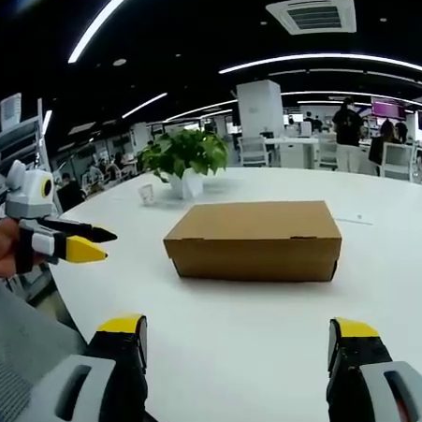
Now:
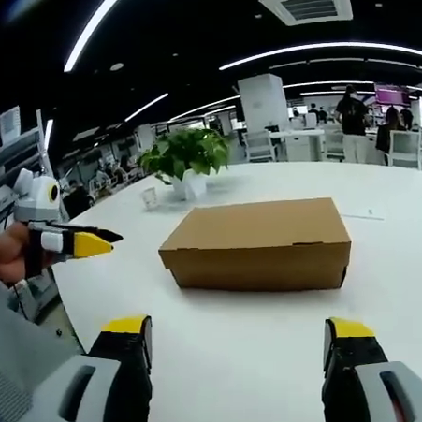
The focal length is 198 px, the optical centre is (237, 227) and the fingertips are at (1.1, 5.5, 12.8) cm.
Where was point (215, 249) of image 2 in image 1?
[219, 240]
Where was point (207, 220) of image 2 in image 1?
[208, 215]
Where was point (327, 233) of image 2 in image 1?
[320, 231]
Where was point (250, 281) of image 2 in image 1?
[248, 272]
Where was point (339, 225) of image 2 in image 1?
[331, 224]
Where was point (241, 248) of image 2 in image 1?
[243, 239]
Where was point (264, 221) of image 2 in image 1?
[263, 217]
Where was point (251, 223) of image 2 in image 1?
[251, 218]
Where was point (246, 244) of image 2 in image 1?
[248, 236]
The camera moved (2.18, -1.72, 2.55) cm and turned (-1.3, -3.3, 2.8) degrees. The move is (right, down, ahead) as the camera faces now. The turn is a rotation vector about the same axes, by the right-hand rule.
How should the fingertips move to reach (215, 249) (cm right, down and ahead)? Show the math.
Match in image 1: (219, 240)
Lens distortion: small
Corrected for the turn = (219, 240) rotated by (1.3, 3.3, -2.8) degrees = (231, 236)
Disparity in x = 231 − 215 = 16 px
Pixels from centre = 231 − 237 = -6 px
Depth = (focal length × move right − pixels from centre × move ahead) ÷ disparity = (198 × 2.18 − (-6) × 2.55) ÷ 16 = (431.64 − (-15.3)) ÷ 16 = 446.94 ÷ 16 = 27.9 cm
Right of the camera = (x − centre x) × depth ÷ focal length = (215 − 237) × 27.9 ÷ 198 = -3.1 cm
Down from the camera = (y − centre y) × depth ÷ focal length = (249 − 227) × 27.9 ÷ 198 = 3.1 cm
Offset = (right, down, depth) − fingertips = (-3.1, 3.1, 27.9) − (1.1, 5.5, 12.8) = (-4.2, -2.4, 15.1) cm
Between the fingers? no
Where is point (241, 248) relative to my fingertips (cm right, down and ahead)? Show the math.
Match in image 1: (243, 239)
Lens distortion: small
Corrected for the turn = (243, 239) rotated by (1.3, 3.3, -2.8) degrees = (255, 234)
Disparity in x = 255 − 241 = 14 px
Pixels from centre = 255 − 237 = 18 px
Depth = (focal length × move right − pixels from centre × move ahead) ÷ disparity = (198 × 2.18 − 18 × 2.55) ÷ 14 = (431.64 − 45.9) ÷ 14 = 385.74 ÷ 14 = 27.6 cm
Right of the camera = (x − centre x) × depth ÷ focal length = (241 − 237) × 27.6 ÷ 198 = 0.6 cm
Down from the camera = (y − centre y) × depth ÷ focal length = (248 − 227) × 27.6 ÷ 198 = 2.9 cm
Offset = (right, down, depth) − fingertips = (0.6, 2.9, 27.6) − (1.1, 5.5, 12.8) = (-0.5, -2.6, 14.8) cm
Between the fingers? no
